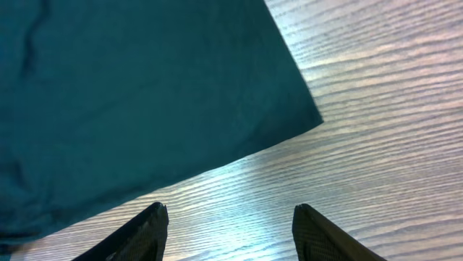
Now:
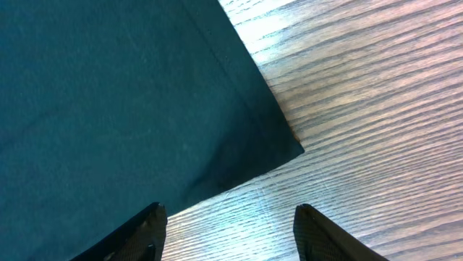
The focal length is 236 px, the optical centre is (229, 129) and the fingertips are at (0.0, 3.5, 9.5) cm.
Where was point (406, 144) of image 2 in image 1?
[384, 165]
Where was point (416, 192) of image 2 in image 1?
[391, 200]
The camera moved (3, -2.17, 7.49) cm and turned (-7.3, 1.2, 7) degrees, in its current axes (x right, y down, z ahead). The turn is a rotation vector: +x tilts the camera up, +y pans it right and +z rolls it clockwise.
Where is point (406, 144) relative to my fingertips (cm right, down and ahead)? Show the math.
Match in image 1: (384, 165)
Lens distortion: small
With the camera's turn undone = (384, 165) rotated by (7.3, -1.2, -7) degrees = (377, 116)
Shift in x = 377 − 406 = -29 px
Pixels from centre = 377 − 229 = 148 px
Depth = (focal length × move right − pixels from centre × move ahead) ÷ shift = (236 × 3 − 148 × 7.49) ÷ (-29) = (708 − 1108.52) ÷ (-29) = -400.52 ÷ (-29) = 13.8 cm
Right of the camera ≈ 10.5 cm
Down from the camera ≈ 0.9 cm
Offset = (right, down, depth) − fingertips = (10.5, 0.9, 13.8) − (0.0, 3.5, 9.5) = (10.5, -2.6, 4.3) cm
Is that point where the fingertips would close? no
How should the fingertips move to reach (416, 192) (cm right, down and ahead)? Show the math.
Match in image 1: (391, 200)
Lens distortion: small
With the camera's turn undone = (391, 200) rotated by (7.3, -1.2, -7) degrees = (385, 149)
Shift in y = 149 − 192 = -43 px
Pixels from centre = 149 − 129 = 20 px
Depth = (focal length × move down − pixels from centre × move ahead) ÷ shift = (236 × (-2.17) − 20 × 7.49) ÷ (-43) = (-512.12 − 149.8) ÷ (-43) = -661.92 ÷ (-43) = 15.4 cm
Right of the camera ≈ 12.4 cm
Down from the camera ≈ 4.2 cm
Offset = (right, down, depth) − fingertips = (12.4, 4.2, 15.4) − (0.0, 3.5, 9.5) = (12.4, 0.7, 5.9) cm
Is that point where the fingertips would close? no
